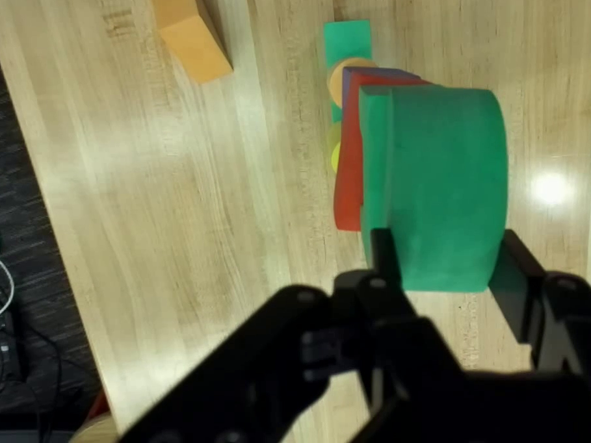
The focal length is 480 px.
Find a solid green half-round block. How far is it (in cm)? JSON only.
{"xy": [430, 125], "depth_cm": 16.3}
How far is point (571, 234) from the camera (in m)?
0.571
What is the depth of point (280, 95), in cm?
48.4
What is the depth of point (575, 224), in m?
0.567
